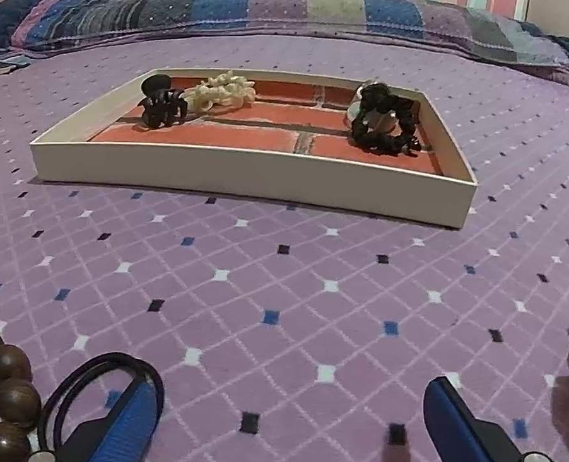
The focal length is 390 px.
Question: Estimate the distance between the camera and the spot at pixel x=122, y=145. (Unit: inches)
Answer: roughly 9.8 inches

Question: The spot at pixel x=557, y=164 vs the spot at pixel x=58, y=263: is the first one farther from the camera? Yes or no?
Answer: yes

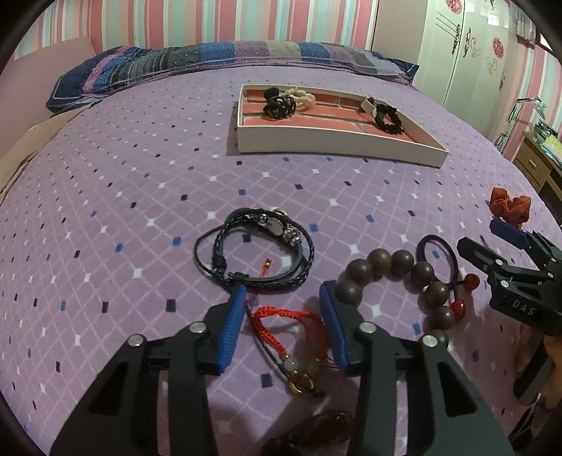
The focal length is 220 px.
Question: Estimate the distance between the camera and the spot at pixel x=421, y=97. (Unit: inches)
Answer: roughly 30.8 inches

Question: The spot at pixel x=451, y=265 vs the spot at pixel x=463, y=196: is the first one farther from the camera? Yes or no?
Answer: no

